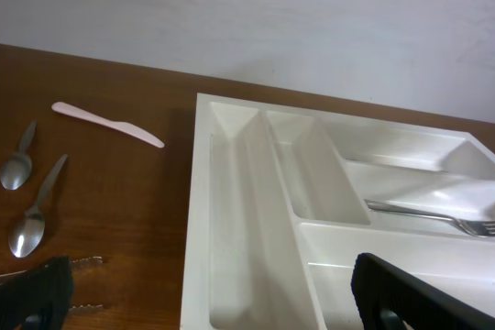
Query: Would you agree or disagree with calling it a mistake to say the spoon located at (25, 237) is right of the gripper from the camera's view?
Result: Agree
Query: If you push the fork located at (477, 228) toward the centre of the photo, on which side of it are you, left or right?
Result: Right
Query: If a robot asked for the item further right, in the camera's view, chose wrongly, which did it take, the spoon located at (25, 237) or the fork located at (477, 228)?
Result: The spoon
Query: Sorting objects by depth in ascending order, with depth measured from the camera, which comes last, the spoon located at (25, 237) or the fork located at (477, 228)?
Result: The fork
